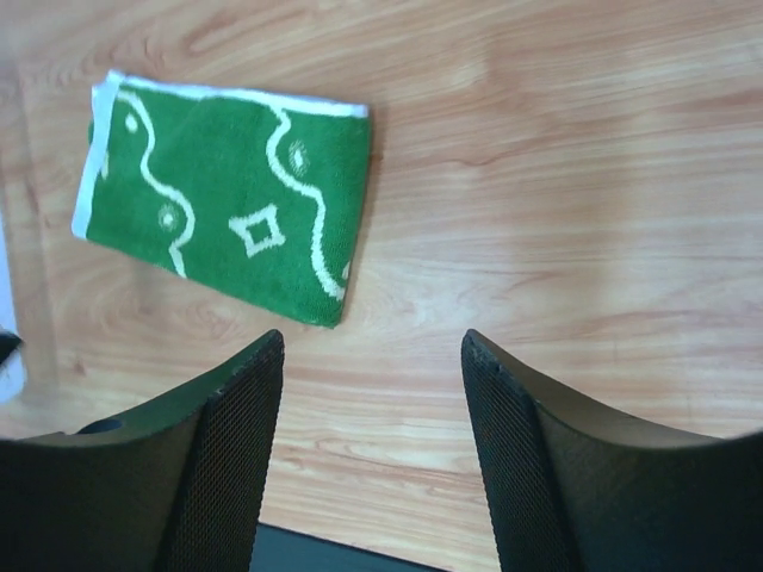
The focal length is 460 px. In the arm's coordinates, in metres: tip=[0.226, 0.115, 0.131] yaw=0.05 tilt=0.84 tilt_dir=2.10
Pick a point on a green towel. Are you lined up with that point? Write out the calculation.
Green towel: pixel (231, 190)
Where the gripper would land if lowered straight down: (474, 292)
Offset right in the picture ≈ -0.158 m
Offset up in the picture ≈ 0.059 m
Picture right, in the arm's axes = (cos(yaw), sin(yaw)) = (cos(0.05), sin(0.05)) = (0.999, 0.050)
Picture up, in the arm's axes = (-sin(yaw), cos(yaw)) = (-0.050, 0.999)
Move = offset right × picture right + offset up × picture up = -0.158 × (0.999, 0.050) + 0.059 × (-0.050, 0.999) = (-0.161, 0.051) m
Target = tip + move = (0.226, 0.115) + (-0.161, 0.051) = (0.065, 0.166) m
Length of the move = √((-0.161)² + 0.051²) = 0.169 m
Lined up (within 0.02 m)? 0.169 ≥ 0.02, so no
